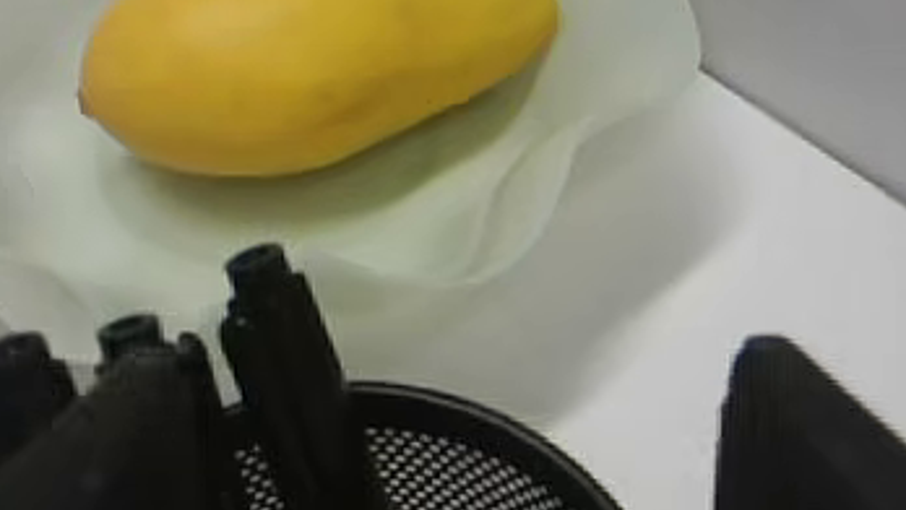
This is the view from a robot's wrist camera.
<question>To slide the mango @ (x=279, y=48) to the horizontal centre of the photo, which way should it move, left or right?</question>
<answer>right</answer>
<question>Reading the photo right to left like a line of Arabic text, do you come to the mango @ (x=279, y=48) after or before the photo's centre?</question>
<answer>after</answer>
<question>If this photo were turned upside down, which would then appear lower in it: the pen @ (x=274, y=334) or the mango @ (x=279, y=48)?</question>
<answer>the mango</answer>
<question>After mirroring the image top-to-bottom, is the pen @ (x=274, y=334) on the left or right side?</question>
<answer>left</answer>
